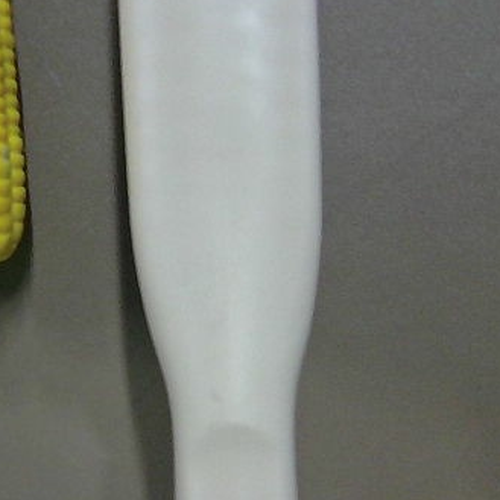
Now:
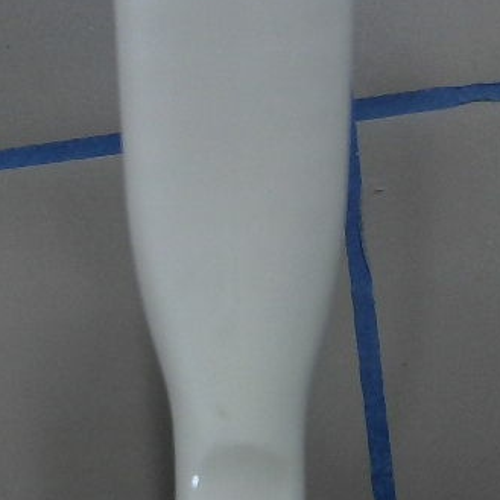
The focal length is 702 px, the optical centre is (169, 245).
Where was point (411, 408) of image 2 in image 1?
out of view
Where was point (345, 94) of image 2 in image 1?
moved
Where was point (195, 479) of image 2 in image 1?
moved
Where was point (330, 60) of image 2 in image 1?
moved
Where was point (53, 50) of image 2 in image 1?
out of view
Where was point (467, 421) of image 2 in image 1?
out of view
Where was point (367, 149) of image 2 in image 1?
out of view
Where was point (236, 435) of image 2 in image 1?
moved
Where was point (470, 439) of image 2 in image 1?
out of view
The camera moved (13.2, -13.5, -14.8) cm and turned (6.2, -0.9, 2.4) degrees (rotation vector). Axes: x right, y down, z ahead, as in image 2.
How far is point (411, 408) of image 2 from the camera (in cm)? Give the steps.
Match in image 1: out of view, so can't triangulate
Depth ~ 31.9 cm
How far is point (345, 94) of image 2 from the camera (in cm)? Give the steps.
Match in image 1: it moved, so can't triangulate
Depth ~ 12.3 cm
